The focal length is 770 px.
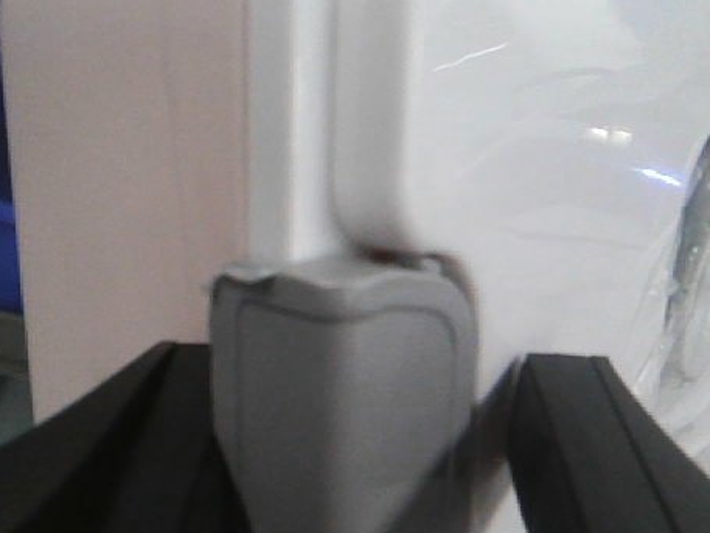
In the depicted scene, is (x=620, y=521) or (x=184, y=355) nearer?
(x=620, y=521)

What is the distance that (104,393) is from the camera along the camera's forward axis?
9.6cm

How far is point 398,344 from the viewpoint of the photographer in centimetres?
9.1

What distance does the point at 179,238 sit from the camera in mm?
110

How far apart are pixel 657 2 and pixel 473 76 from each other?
4.7 cm

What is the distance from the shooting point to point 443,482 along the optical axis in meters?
0.104

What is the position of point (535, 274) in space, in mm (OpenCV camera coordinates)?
(28, 1, 119)

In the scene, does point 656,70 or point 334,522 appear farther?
point 656,70

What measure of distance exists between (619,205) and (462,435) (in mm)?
57

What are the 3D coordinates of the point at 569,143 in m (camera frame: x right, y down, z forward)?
(0.033, -0.019, 0.119)

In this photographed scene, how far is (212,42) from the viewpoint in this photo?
0.309ft

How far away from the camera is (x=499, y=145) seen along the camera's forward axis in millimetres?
106

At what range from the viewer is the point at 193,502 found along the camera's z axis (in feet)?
0.271

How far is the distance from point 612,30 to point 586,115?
1.3 cm

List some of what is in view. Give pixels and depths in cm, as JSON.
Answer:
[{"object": "white bin", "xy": [513, 131], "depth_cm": 10.8}]

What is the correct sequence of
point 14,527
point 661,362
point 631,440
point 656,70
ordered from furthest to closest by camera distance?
1. point 661,362
2. point 656,70
3. point 631,440
4. point 14,527

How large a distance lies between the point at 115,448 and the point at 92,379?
0.063m

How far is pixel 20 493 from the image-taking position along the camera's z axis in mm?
72
